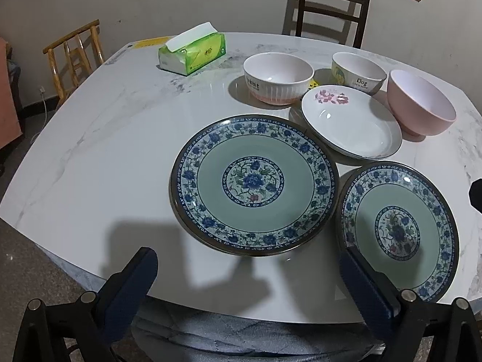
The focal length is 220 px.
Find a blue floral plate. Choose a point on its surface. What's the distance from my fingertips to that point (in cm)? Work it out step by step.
Where the fingertips would meet: pixel (248, 243), depth ≈ 13.1 cm
Blue floral plate: pixel (254, 186), depth ≈ 26.4 cm
Ahead = object depth - fingertip depth = 26.4 - 13.1 = 13.3 cm
Right of the fingertips ≈ 0.7 cm
Down from the fingertips ≈ -3.3 cm
Straight-line distance = sqrt(ahead^2 + right^2 + down^2) = sqrt(13.3^2 + 0.7^2 + (-3.3)^2) = 13.7 cm
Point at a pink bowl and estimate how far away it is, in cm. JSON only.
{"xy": [420, 107], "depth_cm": 25.2}
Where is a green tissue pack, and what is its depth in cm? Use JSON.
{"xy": [188, 51], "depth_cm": 39.1}
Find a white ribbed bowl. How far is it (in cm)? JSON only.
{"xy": [273, 73], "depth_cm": 37.1}
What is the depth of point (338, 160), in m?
0.293
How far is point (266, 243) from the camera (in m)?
0.216
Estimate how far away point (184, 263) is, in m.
0.218
